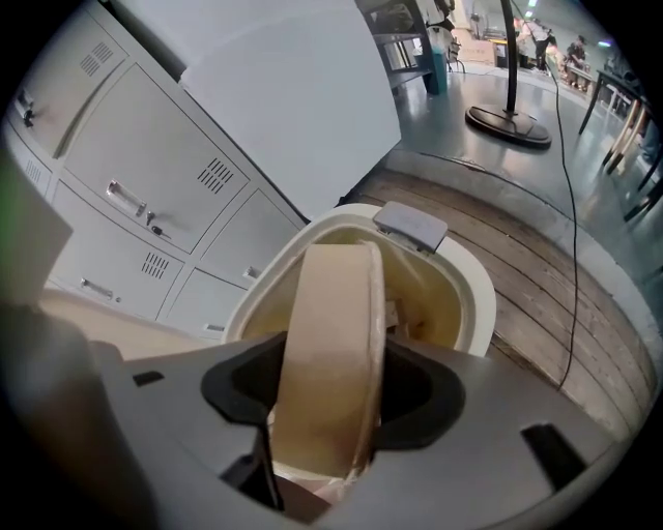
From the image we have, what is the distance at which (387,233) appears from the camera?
0.15 metres

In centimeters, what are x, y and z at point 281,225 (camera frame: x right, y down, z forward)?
(-16.8, -11.8, 49.6)

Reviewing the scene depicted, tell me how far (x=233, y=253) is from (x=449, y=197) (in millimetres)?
719

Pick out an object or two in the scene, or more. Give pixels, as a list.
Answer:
- tan container (329,332)

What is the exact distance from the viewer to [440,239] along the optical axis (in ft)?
0.39

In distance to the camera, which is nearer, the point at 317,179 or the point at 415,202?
the point at 317,179

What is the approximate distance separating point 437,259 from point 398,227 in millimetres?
46

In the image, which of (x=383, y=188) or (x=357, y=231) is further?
(x=383, y=188)

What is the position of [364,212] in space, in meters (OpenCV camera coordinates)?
(0.035, -0.053, 0.165)

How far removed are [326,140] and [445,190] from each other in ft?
1.39

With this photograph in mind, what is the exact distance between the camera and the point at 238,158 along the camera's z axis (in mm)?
313

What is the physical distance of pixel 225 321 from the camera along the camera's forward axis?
1.754ft

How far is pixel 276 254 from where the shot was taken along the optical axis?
21.38 inches

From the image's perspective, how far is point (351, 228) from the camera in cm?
17.9

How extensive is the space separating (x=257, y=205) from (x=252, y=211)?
0.076 ft

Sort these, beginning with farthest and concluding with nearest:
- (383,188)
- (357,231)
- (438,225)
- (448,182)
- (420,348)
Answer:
(383,188)
(448,182)
(357,231)
(438,225)
(420,348)

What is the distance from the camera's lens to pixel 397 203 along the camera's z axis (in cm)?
14.4

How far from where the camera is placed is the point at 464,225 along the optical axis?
37.6cm
